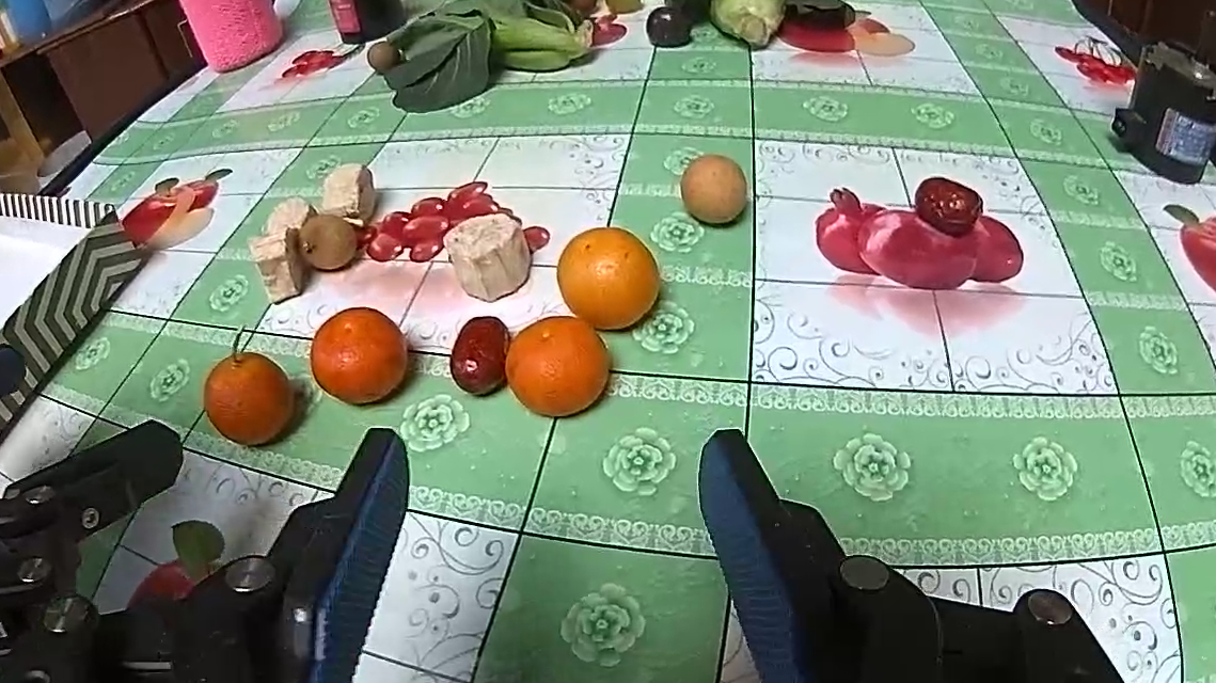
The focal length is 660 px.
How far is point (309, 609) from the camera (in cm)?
6.8
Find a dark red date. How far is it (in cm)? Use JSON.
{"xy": [482, 354], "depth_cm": 20.6}
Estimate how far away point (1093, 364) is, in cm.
16.7
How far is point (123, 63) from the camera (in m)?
1.315
